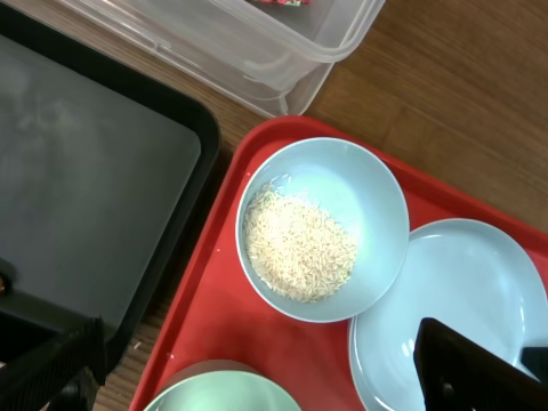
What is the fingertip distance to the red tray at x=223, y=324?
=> 18.6 cm in a straight line.
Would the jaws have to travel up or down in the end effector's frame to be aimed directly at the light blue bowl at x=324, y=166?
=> It's down.
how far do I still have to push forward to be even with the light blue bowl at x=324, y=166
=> 18.5 cm.
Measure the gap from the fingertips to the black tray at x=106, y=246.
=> It's 19.1 cm.
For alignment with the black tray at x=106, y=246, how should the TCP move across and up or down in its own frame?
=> It's 10.7 cm left and 6.4 cm down in the gripper's frame.
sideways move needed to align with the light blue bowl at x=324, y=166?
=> Roughly 4.5 cm right.
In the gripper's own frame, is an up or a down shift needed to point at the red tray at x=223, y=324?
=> In the gripper's frame, pointing straight at the red tray at x=223, y=324 requires the gripper to move down.
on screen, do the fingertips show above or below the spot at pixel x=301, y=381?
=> In the shot, the fingertips are above the spot at pixel x=301, y=381.
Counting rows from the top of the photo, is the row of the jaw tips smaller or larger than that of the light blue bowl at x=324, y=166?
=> The row number is larger for the jaw tips.
